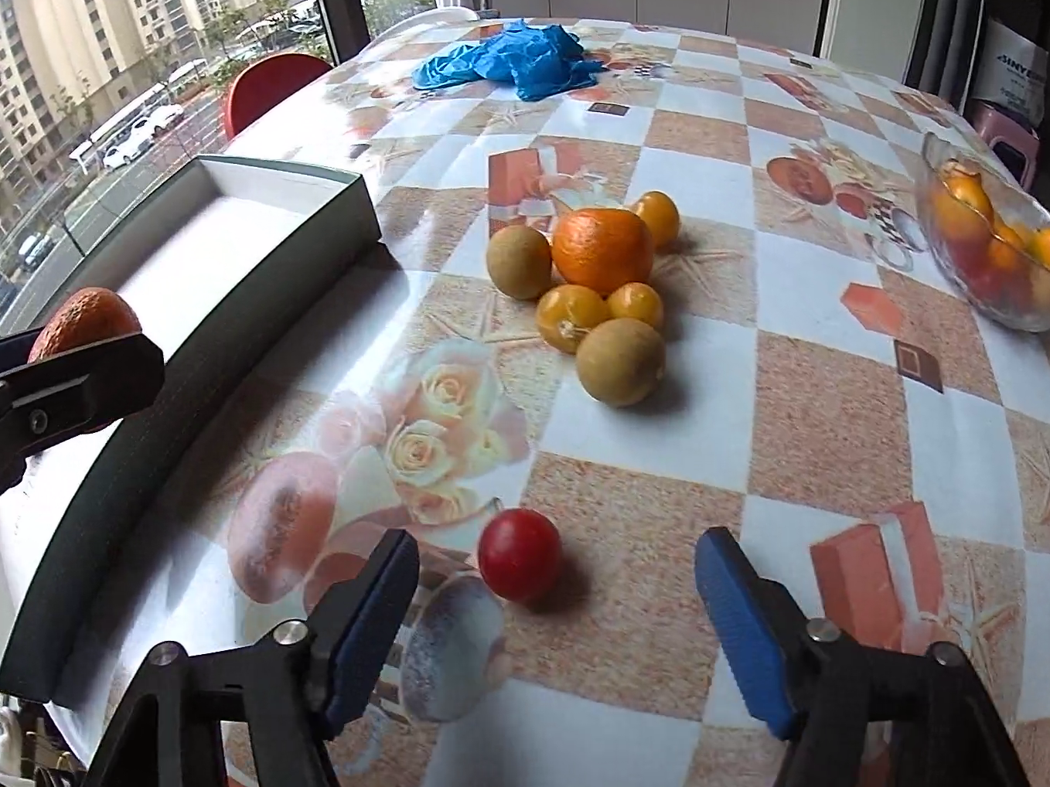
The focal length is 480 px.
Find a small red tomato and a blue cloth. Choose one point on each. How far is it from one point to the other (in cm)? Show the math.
Small red tomato: at (521, 547), depth ~ 11.0 cm
Blue cloth: at (543, 62), depth ~ 27.9 cm
Difference across the image ~ 29.0 cm
Depth difference = 27.9 - 11.0 = 16.9 cm
Straight-line distance = sqrt(difference across the image**2 + depth difference**2) = sqrt(29.0**2 + 16.9**2) = 33.6 cm
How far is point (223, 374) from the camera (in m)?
0.155
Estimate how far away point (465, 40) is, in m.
0.412
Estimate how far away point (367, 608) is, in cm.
8.0
